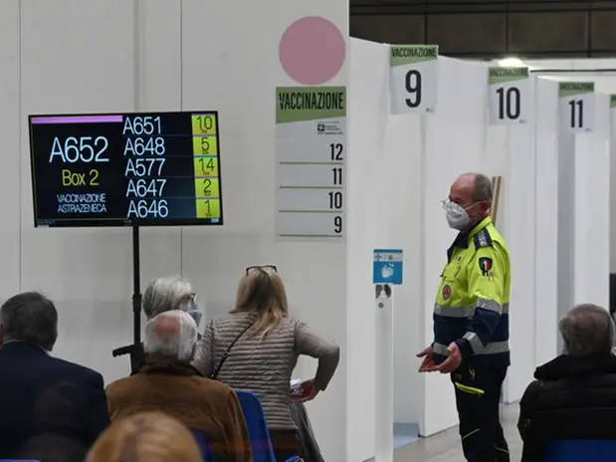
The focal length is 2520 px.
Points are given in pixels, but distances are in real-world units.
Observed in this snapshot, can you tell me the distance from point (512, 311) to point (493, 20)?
1600 centimetres

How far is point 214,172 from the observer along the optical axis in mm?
11667

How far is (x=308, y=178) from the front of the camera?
1278cm

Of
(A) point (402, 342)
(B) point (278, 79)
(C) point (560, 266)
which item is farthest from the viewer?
(C) point (560, 266)

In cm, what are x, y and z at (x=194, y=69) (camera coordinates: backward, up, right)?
(-1318, 85, -59)

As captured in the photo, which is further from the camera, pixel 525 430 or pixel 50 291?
pixel 50 291

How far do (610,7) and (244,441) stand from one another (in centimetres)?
2613

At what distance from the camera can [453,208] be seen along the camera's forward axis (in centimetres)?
1069

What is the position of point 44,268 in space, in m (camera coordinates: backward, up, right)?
(-13.60, -0.20, -1.43)

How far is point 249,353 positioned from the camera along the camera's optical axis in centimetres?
915

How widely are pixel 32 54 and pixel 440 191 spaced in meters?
3.32

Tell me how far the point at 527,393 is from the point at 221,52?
19.1ft

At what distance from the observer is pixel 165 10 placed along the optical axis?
13210mm

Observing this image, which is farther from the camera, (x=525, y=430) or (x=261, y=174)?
(x=261, y=174)

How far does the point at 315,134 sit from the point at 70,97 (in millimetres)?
1496

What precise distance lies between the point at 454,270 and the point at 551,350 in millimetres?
8983

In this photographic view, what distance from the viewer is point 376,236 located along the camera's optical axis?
46.7ft

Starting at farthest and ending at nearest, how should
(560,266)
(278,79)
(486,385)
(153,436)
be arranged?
1. (560,266)
2. (278,79)
3. (486,385)
4. (153,436)

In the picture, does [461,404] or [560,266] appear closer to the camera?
[461,404]

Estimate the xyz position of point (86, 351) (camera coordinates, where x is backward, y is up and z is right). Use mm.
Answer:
(-13603, -654, -1200)

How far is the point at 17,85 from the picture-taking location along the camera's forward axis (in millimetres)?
13504

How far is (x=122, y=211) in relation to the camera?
11896 mm

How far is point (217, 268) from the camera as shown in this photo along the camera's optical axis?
1332 centimetres
